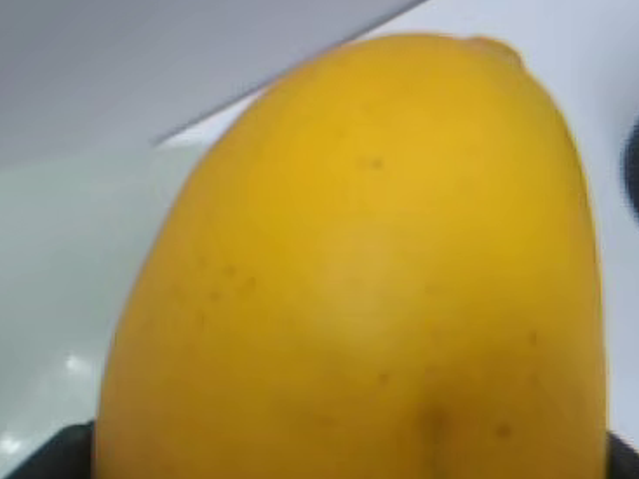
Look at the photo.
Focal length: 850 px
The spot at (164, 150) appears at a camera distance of 229 mm.
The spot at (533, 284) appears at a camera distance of 86 mm.
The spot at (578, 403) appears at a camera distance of 89 mm.
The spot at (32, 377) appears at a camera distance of 242 mm.
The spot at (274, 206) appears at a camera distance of 86 mm.
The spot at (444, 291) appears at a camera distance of 81 mm.
